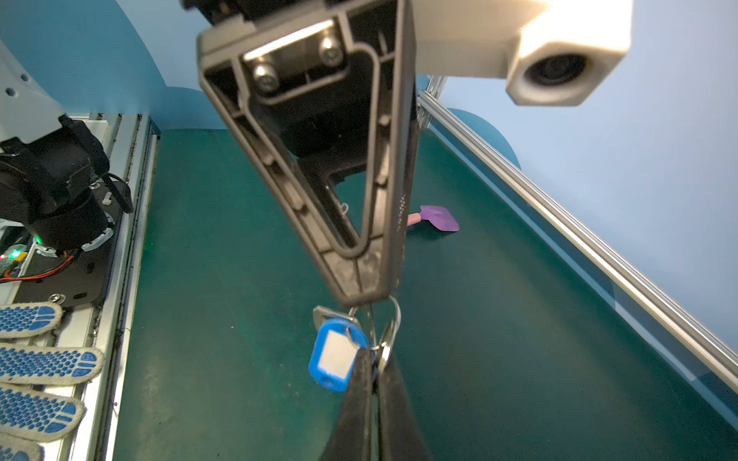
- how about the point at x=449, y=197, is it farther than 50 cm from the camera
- Yes.
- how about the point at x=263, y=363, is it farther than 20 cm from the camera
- Yes.
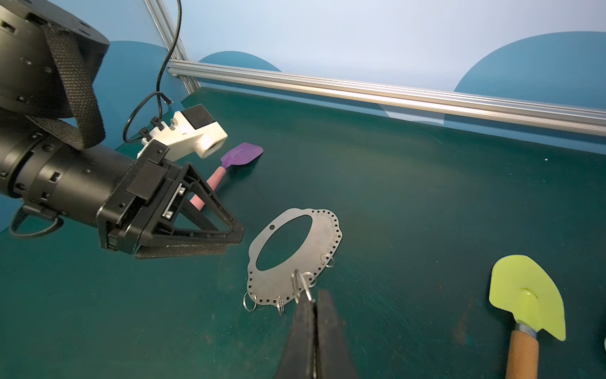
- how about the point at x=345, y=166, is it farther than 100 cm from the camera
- No.
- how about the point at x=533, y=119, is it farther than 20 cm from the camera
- Yes.
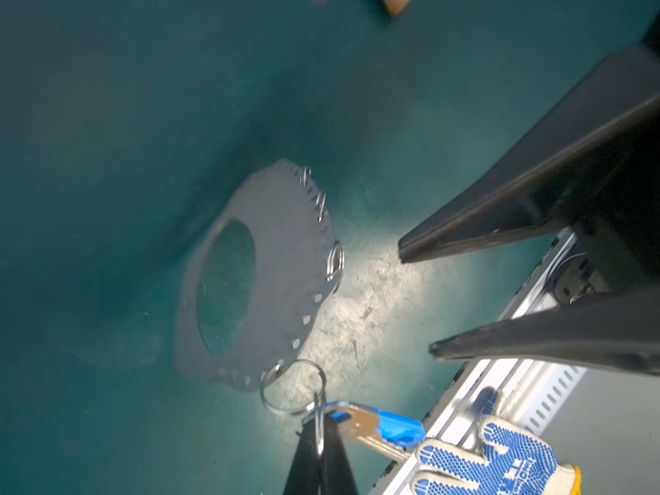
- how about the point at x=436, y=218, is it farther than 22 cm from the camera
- No.
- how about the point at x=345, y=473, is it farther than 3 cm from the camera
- Yes.
